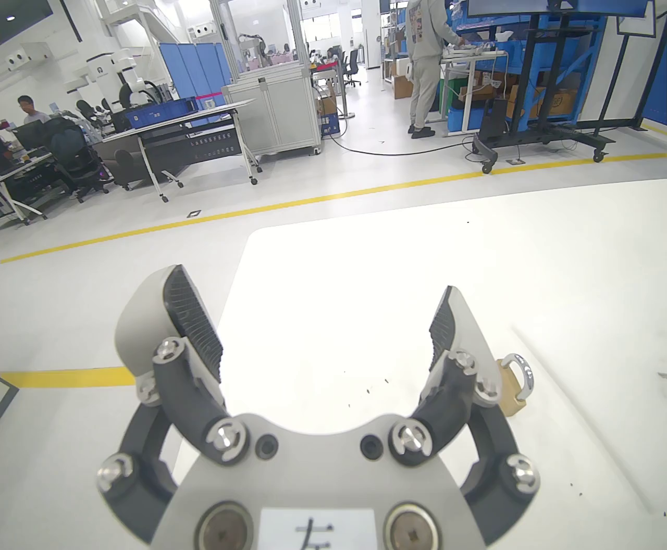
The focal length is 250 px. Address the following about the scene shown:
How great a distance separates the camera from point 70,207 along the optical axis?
10.457ft

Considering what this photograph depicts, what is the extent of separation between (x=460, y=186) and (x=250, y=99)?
212.5 cm

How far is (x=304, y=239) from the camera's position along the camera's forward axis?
0.473m

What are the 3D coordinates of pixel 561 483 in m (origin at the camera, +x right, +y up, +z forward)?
(0.201, -0.174, 0.186)

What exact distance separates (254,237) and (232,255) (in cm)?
136.0

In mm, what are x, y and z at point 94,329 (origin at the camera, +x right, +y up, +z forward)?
(-1399, -314, 1445)

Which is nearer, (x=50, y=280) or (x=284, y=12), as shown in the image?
(x=50, y=280)

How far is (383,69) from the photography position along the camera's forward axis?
577.8 centimetres

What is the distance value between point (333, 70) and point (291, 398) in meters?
5.348

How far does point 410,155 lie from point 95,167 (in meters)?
4.329

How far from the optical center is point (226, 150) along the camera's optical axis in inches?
97.72

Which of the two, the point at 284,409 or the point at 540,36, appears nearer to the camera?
the point at 284,409

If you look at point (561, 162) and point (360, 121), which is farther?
point (360, 121)

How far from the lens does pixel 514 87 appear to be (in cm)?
211.4

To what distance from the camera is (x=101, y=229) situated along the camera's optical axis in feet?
8.099

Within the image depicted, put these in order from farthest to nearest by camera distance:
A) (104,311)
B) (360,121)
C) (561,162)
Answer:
(360,121) → (561,162) → (104,311)

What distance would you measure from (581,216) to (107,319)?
6.987 ft

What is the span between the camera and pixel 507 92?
2.225 meters

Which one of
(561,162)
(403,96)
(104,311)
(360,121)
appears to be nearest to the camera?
(104,311)

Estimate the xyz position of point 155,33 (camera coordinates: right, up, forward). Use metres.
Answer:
(-4.420, 6.406, 5.898)

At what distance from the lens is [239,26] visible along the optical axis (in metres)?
2.281

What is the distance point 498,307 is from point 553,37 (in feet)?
8.566

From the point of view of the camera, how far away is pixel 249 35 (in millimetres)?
2323
